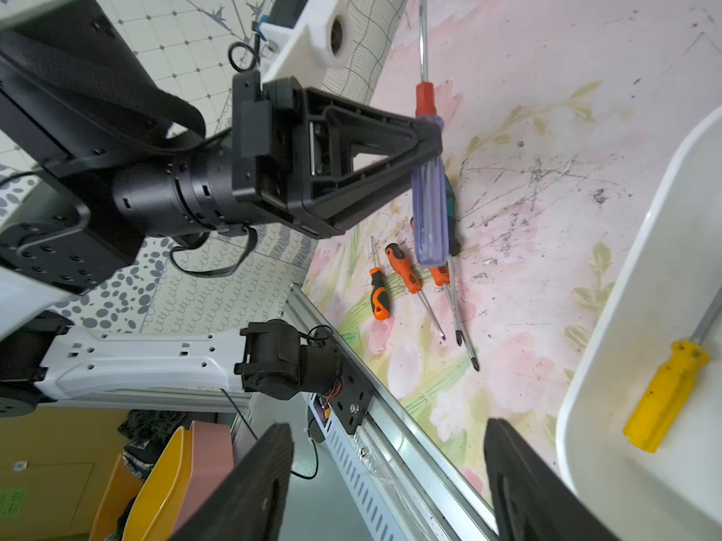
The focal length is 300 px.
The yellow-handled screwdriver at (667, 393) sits 6.8 inches from the camera.
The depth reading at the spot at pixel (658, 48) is 9.3 inches.
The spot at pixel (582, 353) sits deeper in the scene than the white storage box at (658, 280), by 2.0 inches.
